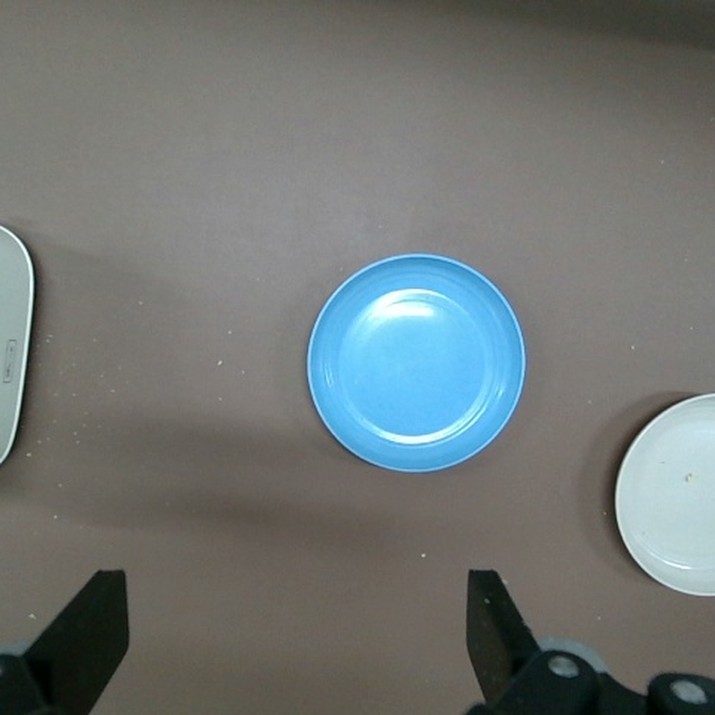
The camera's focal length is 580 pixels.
The lateral and vertical move bringing the gripper in line with the blue plate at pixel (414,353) is 8.3 cm to the right and 3.9 cm up.
Measured along the approach axis, the fingertips are short of the blue plate by 37.7 cm.
